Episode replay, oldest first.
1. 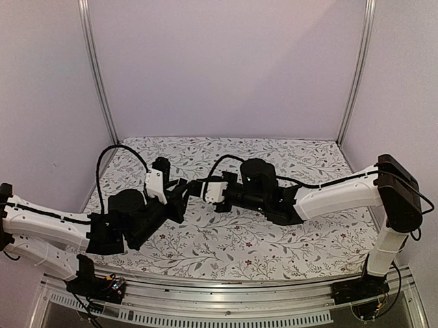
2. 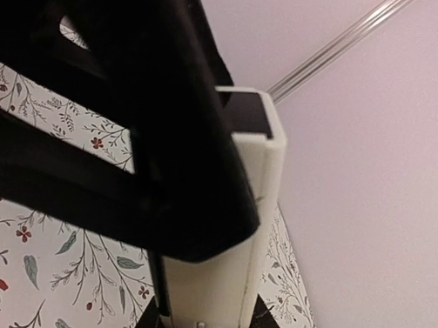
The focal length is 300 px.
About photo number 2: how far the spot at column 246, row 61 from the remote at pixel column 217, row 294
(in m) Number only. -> 0.677
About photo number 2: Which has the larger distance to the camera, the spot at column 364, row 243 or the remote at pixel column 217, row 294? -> spot at column 364, row 243
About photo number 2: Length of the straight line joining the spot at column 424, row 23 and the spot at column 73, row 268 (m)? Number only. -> 0.813
